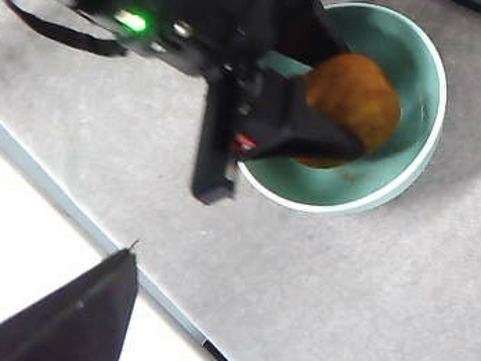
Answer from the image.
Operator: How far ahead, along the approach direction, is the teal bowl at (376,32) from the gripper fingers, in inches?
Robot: 9.2 in
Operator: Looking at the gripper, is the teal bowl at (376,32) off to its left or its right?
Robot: Right
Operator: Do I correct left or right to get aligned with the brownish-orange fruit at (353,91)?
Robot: Right
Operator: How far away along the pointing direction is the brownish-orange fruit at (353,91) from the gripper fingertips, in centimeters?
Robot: 18.7 cm
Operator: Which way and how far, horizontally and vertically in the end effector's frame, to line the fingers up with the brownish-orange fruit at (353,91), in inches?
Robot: Right 0.6 in and down 1.1 in
